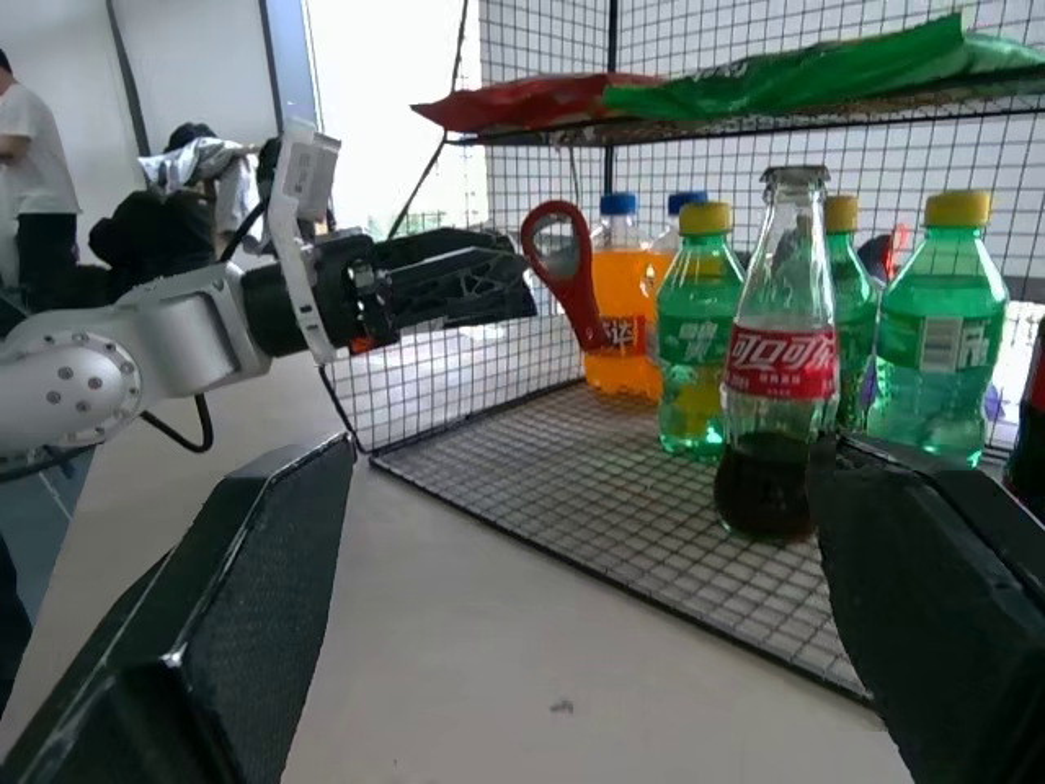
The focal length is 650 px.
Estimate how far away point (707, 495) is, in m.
0.369
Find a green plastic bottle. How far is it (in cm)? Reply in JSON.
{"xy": [941, 322], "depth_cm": 33.5}
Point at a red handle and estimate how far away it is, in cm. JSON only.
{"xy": [575, 293], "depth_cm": 38.0}
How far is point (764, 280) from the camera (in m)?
0.304
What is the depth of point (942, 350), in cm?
33.6
